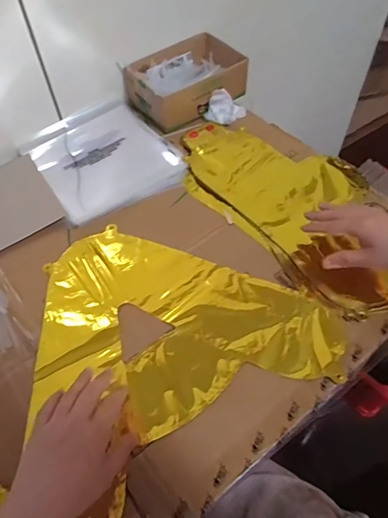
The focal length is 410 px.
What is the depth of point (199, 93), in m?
0.691
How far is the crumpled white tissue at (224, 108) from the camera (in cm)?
69.3
